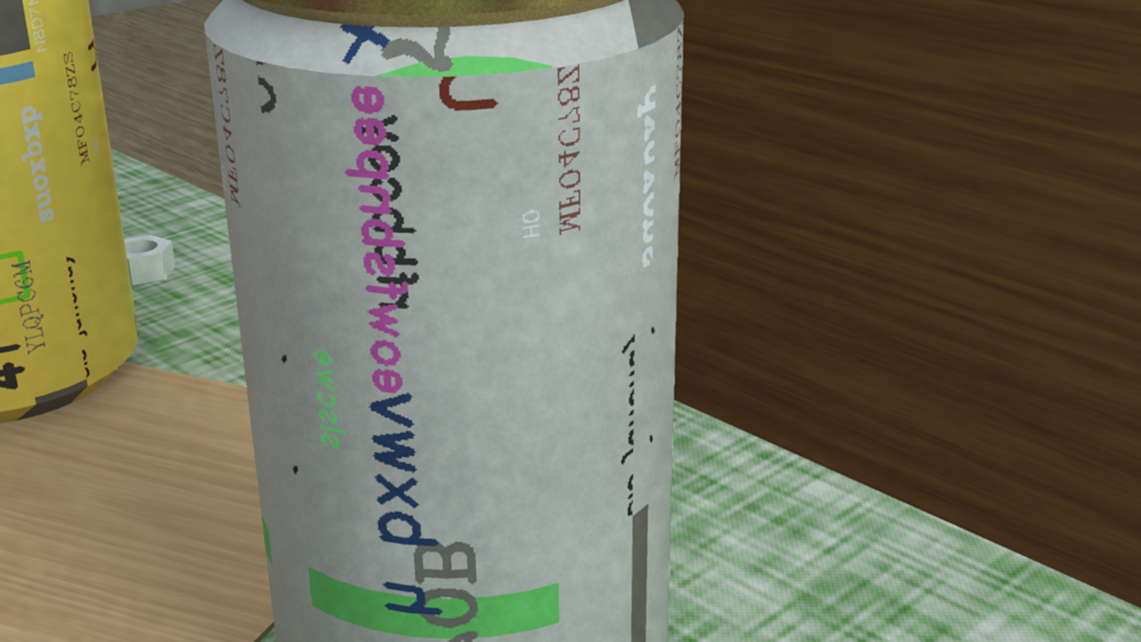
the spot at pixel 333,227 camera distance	18.8 cm.
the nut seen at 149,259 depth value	41.1 cm.
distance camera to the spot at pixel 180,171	258.1 cm.
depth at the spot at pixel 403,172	18.3 cm.
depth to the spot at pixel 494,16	17.9 cm.
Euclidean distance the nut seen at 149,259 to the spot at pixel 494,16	25.8 cm.
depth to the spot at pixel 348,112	18.1 cm.
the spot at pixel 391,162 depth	18.2 cm.
